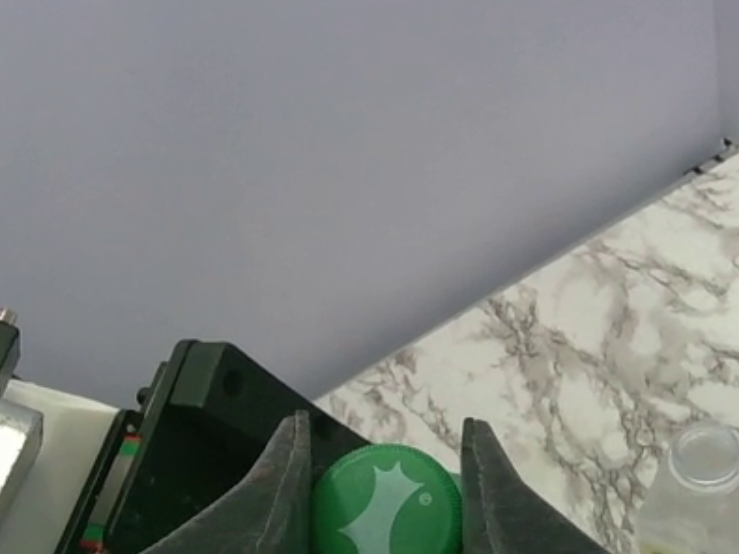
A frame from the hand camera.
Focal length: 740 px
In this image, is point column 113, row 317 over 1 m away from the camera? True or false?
False
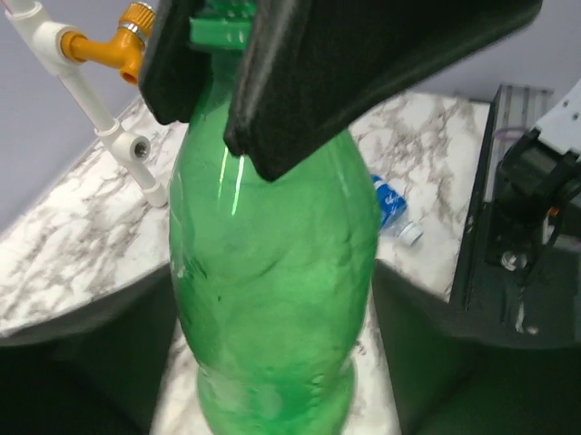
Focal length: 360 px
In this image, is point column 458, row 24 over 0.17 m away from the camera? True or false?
False
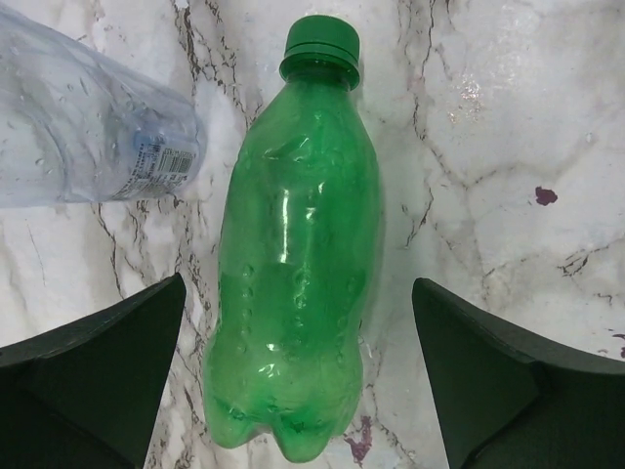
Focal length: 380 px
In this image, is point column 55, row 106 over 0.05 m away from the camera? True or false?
True
